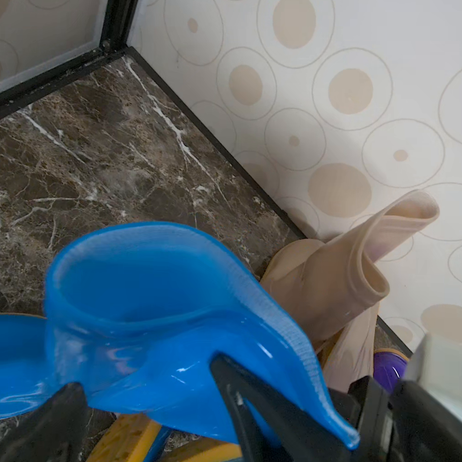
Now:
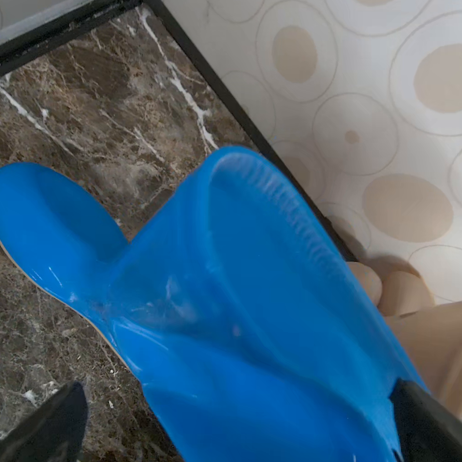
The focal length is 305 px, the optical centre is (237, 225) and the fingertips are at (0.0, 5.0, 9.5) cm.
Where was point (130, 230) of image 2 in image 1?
[133, 219]
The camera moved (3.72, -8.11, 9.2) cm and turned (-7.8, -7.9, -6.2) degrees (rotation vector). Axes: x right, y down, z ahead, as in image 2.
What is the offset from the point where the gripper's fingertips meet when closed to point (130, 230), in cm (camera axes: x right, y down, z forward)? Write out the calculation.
In image 1: (133, 219)
Lens distortion: small
Without the rotation = (133, 219) rotated by (7.8, 7.9, 6.2) degrees = (180, 169)
Parallax in y = 169 - 230 = -61 px
Pixels from centre = 169 - 225 = -56 px
Depth = (focal length * move down - pixels from centre * move ahead) / parallax = (305 * (-8.11) - (-56) * 9.2) / (-61) = (-2473.55 - (-515.2)) / (-61) = -1958.35 / (-61) = 32.1 cm
Right of the camera = (x - centre x) * depth / focal length = (130 - 237) * 32.1 / 305 = -11.3 cm
Down from the camera = (y - centre y) * depth / focal length = (230 - 225) * 32.1 / 305 = 0.5 cm
Offset = (right, down, depth) - fingertips = (-11.3, 0.5, 32.1) - (0.0, 5.0, 9.5) = (-11.3, -4.5, 22.6) cm
Would closing now pinch that exact spot? no
